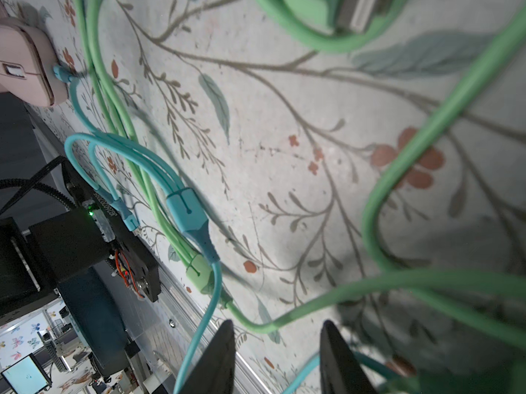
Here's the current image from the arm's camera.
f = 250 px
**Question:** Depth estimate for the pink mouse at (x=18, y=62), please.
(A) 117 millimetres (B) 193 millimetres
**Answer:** (B)

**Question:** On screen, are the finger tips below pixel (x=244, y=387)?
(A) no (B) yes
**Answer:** (A)

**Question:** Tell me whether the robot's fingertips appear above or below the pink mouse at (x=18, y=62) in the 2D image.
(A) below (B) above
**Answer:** (A)

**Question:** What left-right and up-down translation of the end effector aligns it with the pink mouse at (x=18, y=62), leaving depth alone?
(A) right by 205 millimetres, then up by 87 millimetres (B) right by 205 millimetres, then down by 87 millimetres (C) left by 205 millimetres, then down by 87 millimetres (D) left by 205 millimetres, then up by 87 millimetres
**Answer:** (D)

